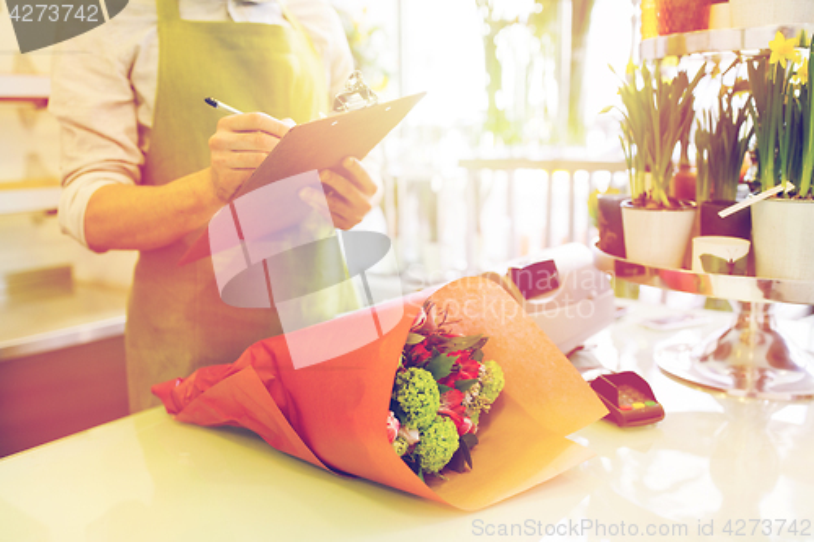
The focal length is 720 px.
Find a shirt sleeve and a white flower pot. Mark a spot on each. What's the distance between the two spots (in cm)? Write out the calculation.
Shirt sleeve: at (95, 118), depth: about 102.7 cm
White flower pot: at (656, 235), depth: about 100.7 cm
Gap across the image: about 80.9 cm
Depth gap = 102.7 - 100.7 = 2.0 cm
Straight-line distance = sqrt(gap across the image^2 + depth gap^2) = sqrt(80.9^2 + 2.0^2) = 80.9 cm
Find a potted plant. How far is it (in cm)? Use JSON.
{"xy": [653, 163], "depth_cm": 104.4}
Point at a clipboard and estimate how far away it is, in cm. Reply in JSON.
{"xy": [319, 148], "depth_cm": 82.0}
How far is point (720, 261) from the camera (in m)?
0.940
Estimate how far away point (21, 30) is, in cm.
127.7
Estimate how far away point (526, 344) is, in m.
0.814
